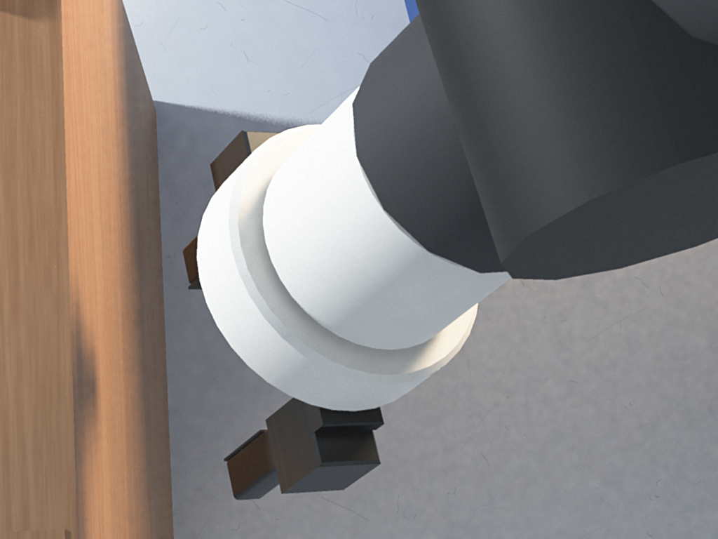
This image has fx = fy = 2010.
### What distance is the spot at [246, 372] from the camera at? Roughly is fine. Spell it out.
Ninety-four centimetres.

### Tell me which of the spot at [260, 96] and the spot at [307, 326] is more distant from the lens.
The spot at [260, 96].

### camera to the spot at [99, 5] distance pls
Roughly is fine. Spell it out.
Seventy-four centimetres.

### What is the distance between the camera and the spot at [259, 387]? Roughly is fine. Spell it out.
Ninety-four centimetres.

